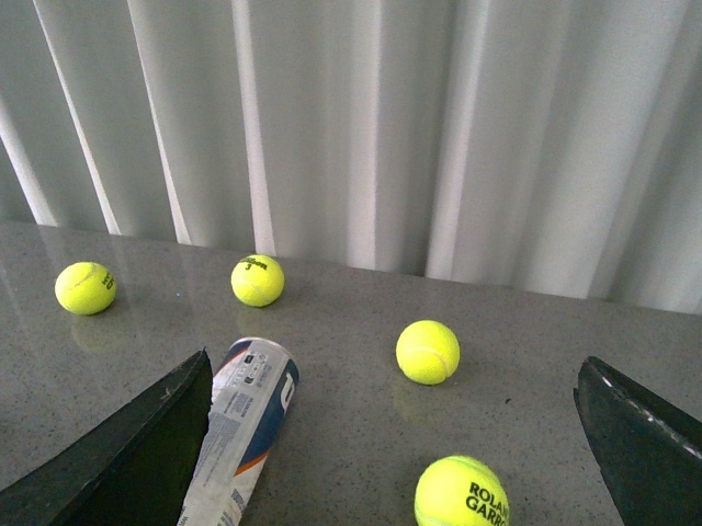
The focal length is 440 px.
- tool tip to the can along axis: 20.3 cm
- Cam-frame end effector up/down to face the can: Down
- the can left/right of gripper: Left
